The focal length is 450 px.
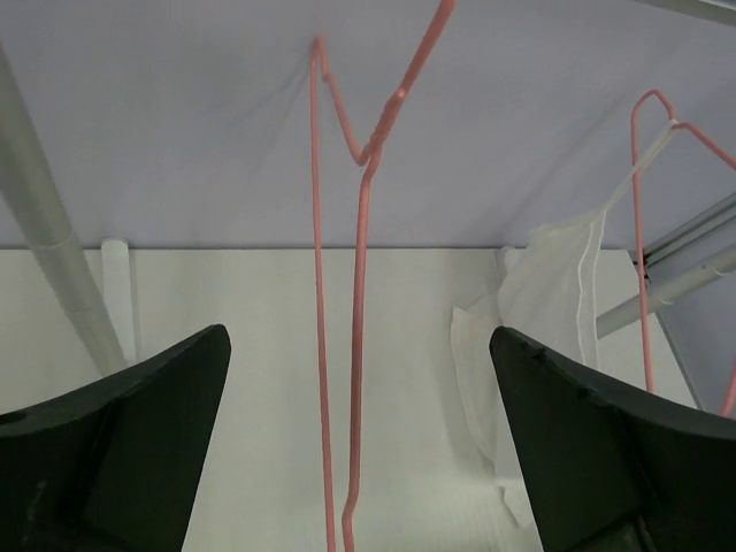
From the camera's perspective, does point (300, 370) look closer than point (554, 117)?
No

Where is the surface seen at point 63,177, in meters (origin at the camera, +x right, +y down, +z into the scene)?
(-0.300, -0.101, 0.435)

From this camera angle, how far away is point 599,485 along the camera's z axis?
83mm

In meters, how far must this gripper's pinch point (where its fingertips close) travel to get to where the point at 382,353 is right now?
0.462

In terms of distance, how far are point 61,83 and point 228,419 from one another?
364mm

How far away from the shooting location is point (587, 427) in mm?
87

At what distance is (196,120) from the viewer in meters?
0.396

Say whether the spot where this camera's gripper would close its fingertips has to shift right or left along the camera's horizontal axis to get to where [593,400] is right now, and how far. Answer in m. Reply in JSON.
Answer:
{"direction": "right", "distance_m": 0.045}

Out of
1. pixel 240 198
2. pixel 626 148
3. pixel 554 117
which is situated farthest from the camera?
pixel 626 148

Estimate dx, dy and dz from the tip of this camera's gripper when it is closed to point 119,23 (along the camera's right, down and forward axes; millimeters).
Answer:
(-171, -197, 157)

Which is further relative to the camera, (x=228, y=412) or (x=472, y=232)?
(x=472, y=232)

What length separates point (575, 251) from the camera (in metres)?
0.467

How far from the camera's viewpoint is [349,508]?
50.0cm

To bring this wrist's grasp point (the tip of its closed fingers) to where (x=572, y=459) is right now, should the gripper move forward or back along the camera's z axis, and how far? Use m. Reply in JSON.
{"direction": "back", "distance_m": 0.056}

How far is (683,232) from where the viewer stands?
796 mm

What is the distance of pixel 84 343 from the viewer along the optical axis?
33.1 cm

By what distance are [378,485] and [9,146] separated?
1.607 feet

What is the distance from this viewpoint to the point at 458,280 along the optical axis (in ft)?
2.280

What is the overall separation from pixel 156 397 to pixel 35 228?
154mm

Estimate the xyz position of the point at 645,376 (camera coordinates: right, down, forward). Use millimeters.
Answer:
(419, 146, 674)

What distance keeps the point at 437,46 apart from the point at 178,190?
301 mm

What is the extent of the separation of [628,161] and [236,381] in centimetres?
56.7

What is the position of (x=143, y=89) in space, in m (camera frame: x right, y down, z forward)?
(-0.183, -0.154, 0.358)

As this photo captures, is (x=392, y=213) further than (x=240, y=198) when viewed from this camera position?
Yes

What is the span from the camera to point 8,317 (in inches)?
19.42

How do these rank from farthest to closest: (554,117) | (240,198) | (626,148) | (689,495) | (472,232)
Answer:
(472,232) > (626,148) > (240,198) > (554,117) > (689,495)

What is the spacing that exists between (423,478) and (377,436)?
7.6 centimetres
